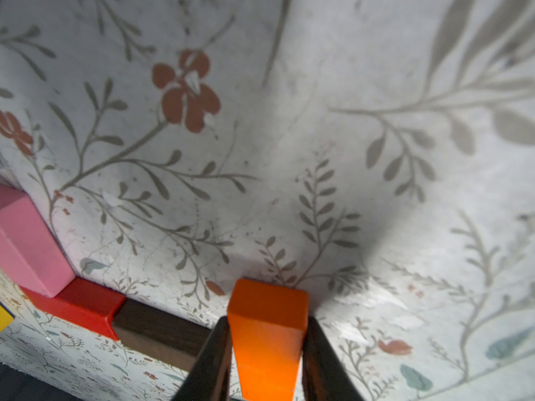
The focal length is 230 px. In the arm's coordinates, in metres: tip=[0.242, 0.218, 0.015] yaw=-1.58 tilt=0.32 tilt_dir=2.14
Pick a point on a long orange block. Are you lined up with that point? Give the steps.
Long orange block: pixel (267, 329)
Spot straight below the gripper: (274, 325)
Gap right in the image ~ -0.001 m
Gap up in the image ~ 0.011 m
Image right, in the arm's axes = (cos(yaw), sin(yaw)) = (cos(-1.58), sin(-1.58)) = (-0.009, -1.000)
Image up, in the arm's axes = (-sin(yaw), cos(yaw)) = (1.000, -0.009)
Move = gap right * image right + gap up * image up = -0.001 * (-0.009, -1.000) + 0.011 * (1.000, -0.009) = (0.011, 0.001) m
Goal = tip + move = (0.242, 0.218) + (0.011, 0.001) = (0.253, 0.219) m
Distance to move = sqrt(0.011**2 + 0.001**2) = 0.011 m
Lined up (within 0.02 m)? 0.011 < 0.02, so yes
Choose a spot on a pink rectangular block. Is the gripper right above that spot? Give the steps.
Pink rectangular block: pixel (13, 236)
Spot straight below the gripper: (274, 325)
Gap right in the image ~ -0.120 m
Gap up in the image ~ 0.023 m
Image right, in the arm's axes = (cos(yaw), sin(yaw)) = (cos(-1.58), sin(-1.58)) = (-0.009, -1.000)
Image up, in the arm's axes = (-sin(yaw), cos(yaw)) = (1.000, -0.009)
Move = gap right * image right + gap up * image up = -0.120 * (-0.009, -1.000) + 0.023 * (1.000, -0.009) = (0.024, 0.120) m
Goal = tip + move = (0.242, 0.218) + (0.024, 0.120) = (0.266, 0.338) m
Distance to move = sqrt(0.024**2 + 0.120**2) = 0.122 m
Lined up (within 0.02 m)? 0.122 >= 0.02, so no
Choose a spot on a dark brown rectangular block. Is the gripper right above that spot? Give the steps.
Dark brown rectangular block: pixel (159, 333)
Spot straight below the gripper: (274, 325)
Gap right in the image ~ -0.066 m
Gap up in the image ~ -0.037 m
Image right, in the arm's axes = (cos(yaw), sin(yaw)) = (cos(-1.58), sin(-1.58)) = (-0.009, -1.000)
Image up, in the arm's axes = (-sin(yaw), cos(yaw)) = (1.000, -0.009)
Move = gap right * image right + gap up * image up = -0.066 * (-0.009, -1.000) + (-0.037) * (1.000, -0.009) = (-0.036, 0.066) m
Goal = tip + move = (0.242, 0.218) + (-0.036, 0.066) = (0.206, 0.284) m
Distance to move = sqrt((-0.036)**2 + 0.066**2) = 0.075 m
Lined up (within 0.02 m)? 0.075 >= 0.02, so no
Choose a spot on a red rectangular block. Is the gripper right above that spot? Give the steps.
Red rectangular block: pixel (76, 305)
Spot straight below the gripper: (274, 325)
Gap right in the image ~ -0.115 m
Gap up in the image ~ -0.027 m, ignoring height (the point only appears above the landing spot because of the viewpoint)
Image right, in the arm's axes = (cos(yaw), sin(yaw)) = (cos(-1.58), sin(-1.58)) = (-0.009, -1.000)
Image up, in the arm's axes = (-sin(yaw), cos(yaw)) = (1.000, -0.009)
Move = gap right * image right + gap up * image up = -0.115 * (-0.009, -1.000) + (-0.027) * (1.000, -0.009) = (-0.026, 0.115) m
Goal = tip + move = (0.242, 0.218) + (-0.026, 0.115) = (0.216, 0.333) m
Distance to move = sqrt((-0.026)**2 + 0.115**2) = 0.118 m
Lined up (within 0.02 m)? 0.118 >= 0.02, so no
